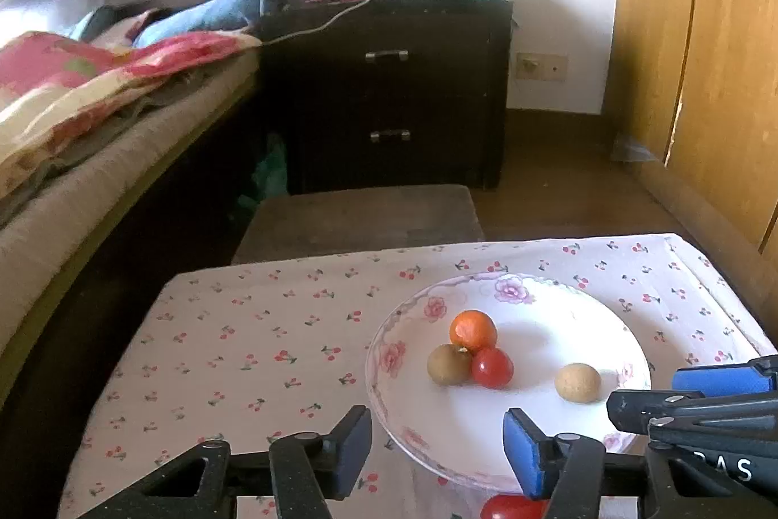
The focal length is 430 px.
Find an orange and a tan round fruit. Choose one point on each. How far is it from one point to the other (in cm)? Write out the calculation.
Orange: pixel (474, 331), depth ~ 28.8 cm
Tan round fruit: pixel (578, 382), depth ~ 26.2 cm
Gap across the image ~ 7.3 cm
Depth gap = 28.8 - 26.2 = 2.6 cm
Total distance = sqrt(gap across the image**2 + depth gap**2) = sqrt(7.3**2 + 2.6**2) = 7.7 cm
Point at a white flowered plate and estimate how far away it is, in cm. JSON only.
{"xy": [553, 326], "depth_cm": 32.4}
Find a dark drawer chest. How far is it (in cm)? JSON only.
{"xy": [395, 95], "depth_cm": 86.9}
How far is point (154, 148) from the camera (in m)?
0.400
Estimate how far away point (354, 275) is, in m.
0.390
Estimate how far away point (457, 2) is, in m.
0.736
